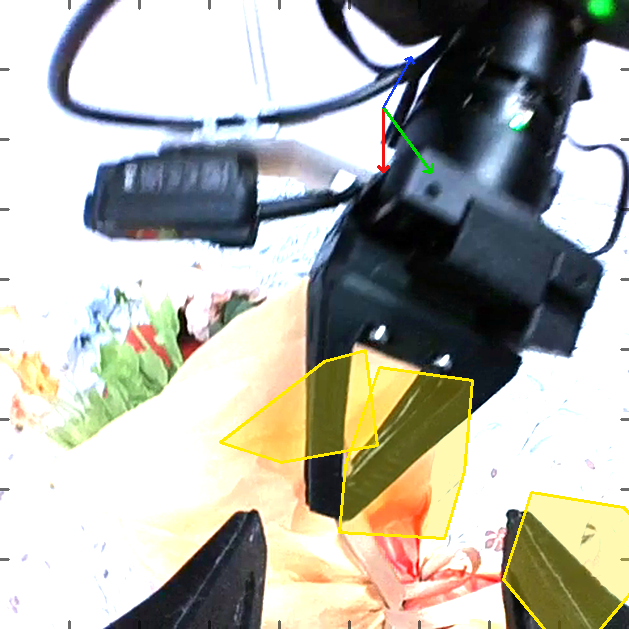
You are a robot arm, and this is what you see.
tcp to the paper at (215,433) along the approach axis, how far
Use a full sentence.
The remaining forward travel before the fingers are even with the paper at (215,433) is 11 cm.

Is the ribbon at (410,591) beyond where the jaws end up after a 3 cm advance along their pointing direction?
yes

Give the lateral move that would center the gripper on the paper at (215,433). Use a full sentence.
The TCP must translate sideways to align with the paper at (215,433), by 9 cm to the left.

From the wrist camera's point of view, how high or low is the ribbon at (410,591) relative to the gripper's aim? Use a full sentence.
In the end effector frame, the vertical misalignment between the approach axis and the ribbon at (410,591) is 12 cm down.

